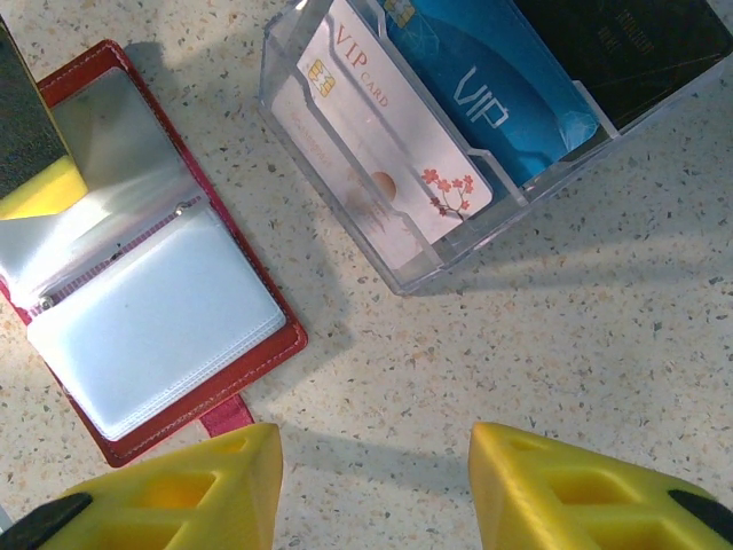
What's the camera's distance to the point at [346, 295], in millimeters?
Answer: Approx. 196 millimeters.
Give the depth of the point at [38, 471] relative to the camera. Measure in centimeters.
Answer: Approx. 20.1 centimeters.
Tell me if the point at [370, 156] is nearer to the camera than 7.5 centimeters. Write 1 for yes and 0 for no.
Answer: 0
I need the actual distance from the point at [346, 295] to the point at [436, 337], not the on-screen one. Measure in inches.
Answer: Approx. 1.7 inches.
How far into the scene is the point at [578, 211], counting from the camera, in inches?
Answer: Approx. 7.6 inches.
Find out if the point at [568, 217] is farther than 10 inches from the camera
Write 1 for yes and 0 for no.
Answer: 0
